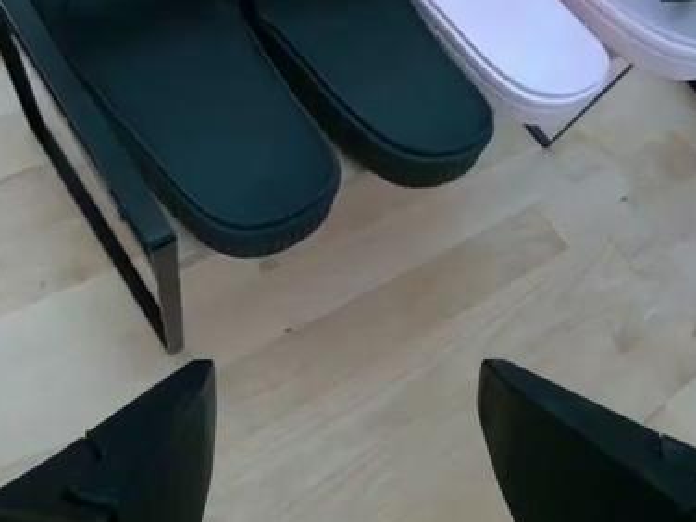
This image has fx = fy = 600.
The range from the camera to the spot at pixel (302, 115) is 27.0 centimeters.
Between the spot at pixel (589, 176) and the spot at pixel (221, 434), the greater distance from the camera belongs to the spot at pixel (589, 176).
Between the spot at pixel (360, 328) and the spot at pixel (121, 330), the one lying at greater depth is the spot at pixel (360, 328).
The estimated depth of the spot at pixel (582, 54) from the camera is 35.2 centimeters.
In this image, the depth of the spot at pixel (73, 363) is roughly 35.6 centimeters.
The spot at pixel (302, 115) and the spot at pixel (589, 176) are 38.9 centimeters apart.
